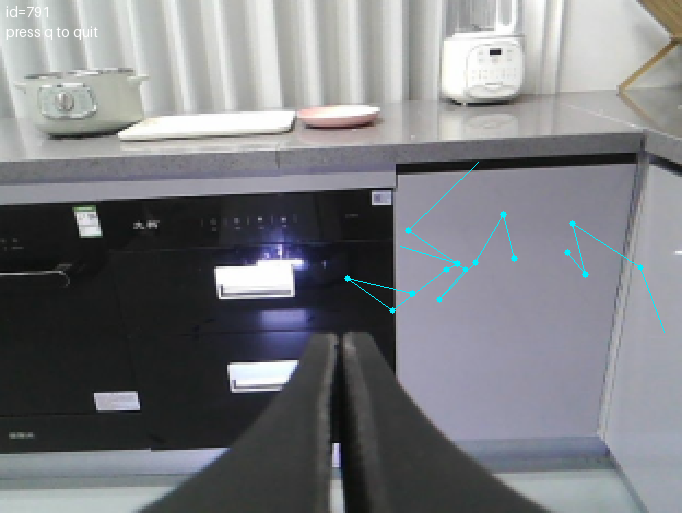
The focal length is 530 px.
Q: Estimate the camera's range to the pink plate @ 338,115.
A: about 1193 millimeters
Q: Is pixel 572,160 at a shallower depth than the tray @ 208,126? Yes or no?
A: yes
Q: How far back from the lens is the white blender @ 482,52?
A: about 1309 millimeters
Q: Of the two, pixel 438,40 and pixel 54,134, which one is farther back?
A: pixel 438,40
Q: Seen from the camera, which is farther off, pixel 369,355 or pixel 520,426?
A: pixel 520,426
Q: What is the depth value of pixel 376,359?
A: about 103 millimeters
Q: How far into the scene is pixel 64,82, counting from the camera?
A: about 1127 millimeters
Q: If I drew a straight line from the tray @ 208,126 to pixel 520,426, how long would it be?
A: about 994 millimeters
